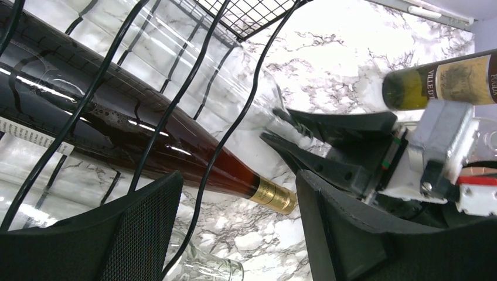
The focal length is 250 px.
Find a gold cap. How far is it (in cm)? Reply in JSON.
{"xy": [273, 196], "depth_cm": 27.0}
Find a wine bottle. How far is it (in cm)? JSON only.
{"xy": [48, 65], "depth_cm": 14.4}
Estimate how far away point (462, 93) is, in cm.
35.3
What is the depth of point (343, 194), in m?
0.105
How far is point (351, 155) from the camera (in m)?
0.246
